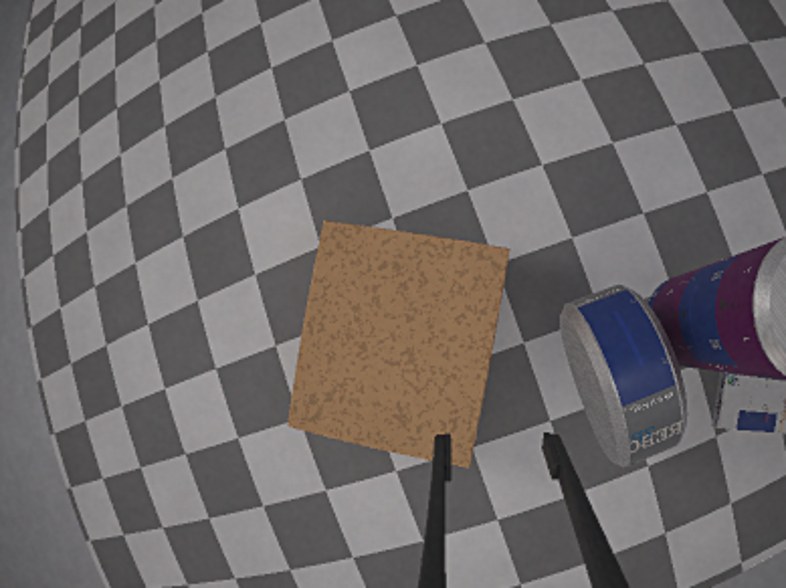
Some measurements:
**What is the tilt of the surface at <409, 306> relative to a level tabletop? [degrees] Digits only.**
0

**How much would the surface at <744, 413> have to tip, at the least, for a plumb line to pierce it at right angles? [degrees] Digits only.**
0

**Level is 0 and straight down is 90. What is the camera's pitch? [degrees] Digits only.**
77

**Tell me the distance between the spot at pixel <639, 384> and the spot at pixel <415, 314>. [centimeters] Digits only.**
11.8

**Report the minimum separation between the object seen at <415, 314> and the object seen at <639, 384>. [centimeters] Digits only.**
3.1

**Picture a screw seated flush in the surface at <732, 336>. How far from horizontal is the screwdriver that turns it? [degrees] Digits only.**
0

